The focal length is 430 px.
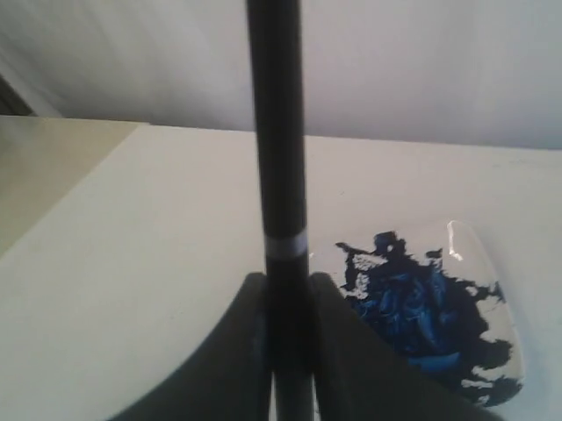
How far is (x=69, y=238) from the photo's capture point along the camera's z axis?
0.973 metres

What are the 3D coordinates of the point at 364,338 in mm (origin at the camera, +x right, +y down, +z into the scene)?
(16, 28, 83)

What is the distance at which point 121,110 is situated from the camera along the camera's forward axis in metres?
1.351

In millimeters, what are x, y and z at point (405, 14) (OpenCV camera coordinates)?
(181, -257, 632)

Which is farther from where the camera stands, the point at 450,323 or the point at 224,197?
the point at 224,197

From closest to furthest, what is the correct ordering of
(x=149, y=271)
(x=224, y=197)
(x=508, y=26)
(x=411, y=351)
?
(x=411, y=351)
(x=508, y=26)
(x=149, y=271)
(x=224, y=197)

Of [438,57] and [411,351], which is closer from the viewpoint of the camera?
[411,351]

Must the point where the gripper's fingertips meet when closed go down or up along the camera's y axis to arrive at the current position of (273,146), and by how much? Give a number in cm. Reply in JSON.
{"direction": "up", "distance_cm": 4.2}

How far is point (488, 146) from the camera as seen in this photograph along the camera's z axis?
66.7 centimetres

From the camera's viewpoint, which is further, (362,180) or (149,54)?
(149,54)

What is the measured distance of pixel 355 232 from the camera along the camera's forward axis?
25.48 inches

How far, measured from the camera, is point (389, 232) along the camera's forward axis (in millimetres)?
614

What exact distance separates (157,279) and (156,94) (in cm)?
59.9

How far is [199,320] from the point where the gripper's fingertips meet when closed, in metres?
0.560

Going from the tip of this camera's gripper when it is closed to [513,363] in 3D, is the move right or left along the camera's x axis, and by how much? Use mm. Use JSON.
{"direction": "right", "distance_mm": 227}

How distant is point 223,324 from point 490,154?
65.5 cm

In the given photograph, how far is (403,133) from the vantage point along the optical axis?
0.811 m

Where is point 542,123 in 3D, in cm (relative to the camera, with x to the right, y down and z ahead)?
(38.9, -10.2, 64.9)

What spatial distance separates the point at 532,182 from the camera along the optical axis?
58.6 centimetres

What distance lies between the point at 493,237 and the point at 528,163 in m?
0.140

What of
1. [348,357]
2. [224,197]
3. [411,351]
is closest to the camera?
[348,357]

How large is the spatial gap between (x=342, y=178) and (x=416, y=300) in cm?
28.0

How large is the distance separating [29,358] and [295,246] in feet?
2.665

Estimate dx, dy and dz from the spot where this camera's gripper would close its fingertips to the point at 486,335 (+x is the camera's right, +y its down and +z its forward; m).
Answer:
(0.215, 0.118, 0.340)

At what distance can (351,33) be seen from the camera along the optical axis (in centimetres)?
70.5

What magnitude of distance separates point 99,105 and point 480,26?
118.6 centimetres

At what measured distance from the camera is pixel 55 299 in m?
0.825
